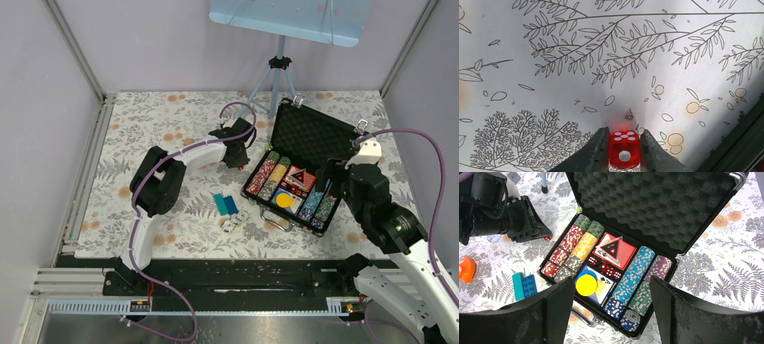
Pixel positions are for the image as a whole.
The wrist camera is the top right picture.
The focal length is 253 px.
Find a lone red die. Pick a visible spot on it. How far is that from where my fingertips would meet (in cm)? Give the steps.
Where the fingertips would meet: at (623, 133), depth ≈ 14.9 cm
Lone red die: at (624, 149), depth ≈ 13.6 cm
Ahead = object depth - fingertip depth = 13.6 - 14.9 = -1.3 cm
Right of the fingertips ≈ 0.0 cm
Down from the fingertips ≈ 0.7 cm
Total distance = √(ahead² + right² + down²) = √((-1.3)² + 0.0² + 0.7²) = 1.5 cm
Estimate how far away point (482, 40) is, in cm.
12.2
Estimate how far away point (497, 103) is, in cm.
13.4
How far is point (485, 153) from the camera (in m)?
0.14
